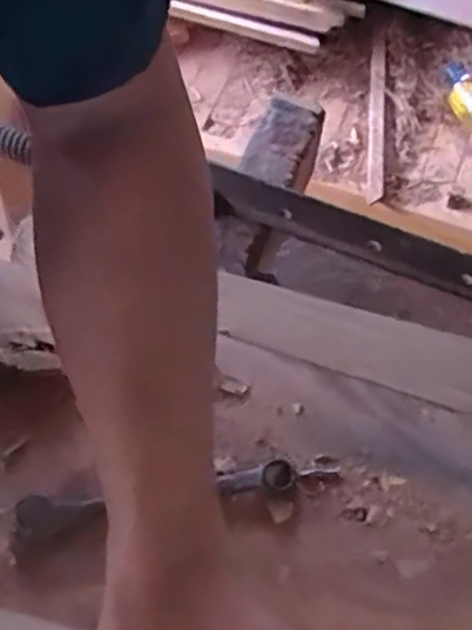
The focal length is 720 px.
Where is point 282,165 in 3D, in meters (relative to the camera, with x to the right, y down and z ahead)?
(0.040, -0.126, 0.611)

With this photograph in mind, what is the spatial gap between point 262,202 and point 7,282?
0.200 m

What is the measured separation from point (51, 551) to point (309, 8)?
3.034 feet

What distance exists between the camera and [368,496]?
17.39 inches

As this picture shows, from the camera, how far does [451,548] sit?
0.428 meters

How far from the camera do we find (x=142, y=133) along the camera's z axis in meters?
0.348

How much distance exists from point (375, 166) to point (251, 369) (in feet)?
2.047

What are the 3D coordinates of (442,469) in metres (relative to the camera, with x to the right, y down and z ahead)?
(0.133, 0.100, 0.452)

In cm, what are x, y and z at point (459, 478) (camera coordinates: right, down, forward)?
(14.4, 10.5, 45.0)

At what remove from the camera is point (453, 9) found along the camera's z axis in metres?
1.170

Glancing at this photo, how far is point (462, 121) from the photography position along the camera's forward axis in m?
1.057

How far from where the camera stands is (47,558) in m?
0.428

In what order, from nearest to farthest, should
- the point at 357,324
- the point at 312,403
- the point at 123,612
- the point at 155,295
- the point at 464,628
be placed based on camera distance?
the point at 123,612 < the point at 155,295 < the point at 464,628 < the point at 312,403 < the point at 357,324

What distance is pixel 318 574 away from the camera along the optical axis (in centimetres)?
42.7

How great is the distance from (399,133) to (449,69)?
0.467 feet

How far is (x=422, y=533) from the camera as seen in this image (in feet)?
1.418

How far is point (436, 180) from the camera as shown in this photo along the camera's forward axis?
1.033 meters

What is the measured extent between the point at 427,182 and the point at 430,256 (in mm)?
519

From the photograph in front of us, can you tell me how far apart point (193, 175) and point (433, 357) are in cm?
24.0

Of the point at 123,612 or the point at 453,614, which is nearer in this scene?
the point at 123,612

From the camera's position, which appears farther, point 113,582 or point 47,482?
point 47,482

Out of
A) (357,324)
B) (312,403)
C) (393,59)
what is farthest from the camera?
(393,59)

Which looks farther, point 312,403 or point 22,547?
point 312,403
